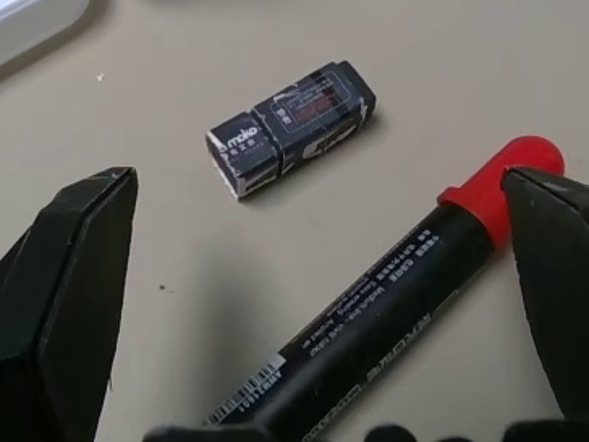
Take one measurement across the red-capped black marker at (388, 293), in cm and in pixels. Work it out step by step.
Physical span ≈ 1.8 cm
Endpoints: (367, 271), (423, 330)
Apparent span = √((423 − 367)² + (330 − 271)²) = 81 px
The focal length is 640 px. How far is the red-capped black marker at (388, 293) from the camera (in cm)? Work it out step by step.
Distance from the camera = focal length × physical span ÷ apparent span = 640 × 1.8 ÷ 81 = 14.2 cm
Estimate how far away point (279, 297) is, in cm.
15.4
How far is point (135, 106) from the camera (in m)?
0.18
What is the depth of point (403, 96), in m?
0.18
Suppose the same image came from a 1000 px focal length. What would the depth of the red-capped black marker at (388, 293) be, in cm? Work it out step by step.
Distance from the camera = focal length × physical span ÷ apparent span = 1000 × 1.8 ÷ 81 = 22.2 cm
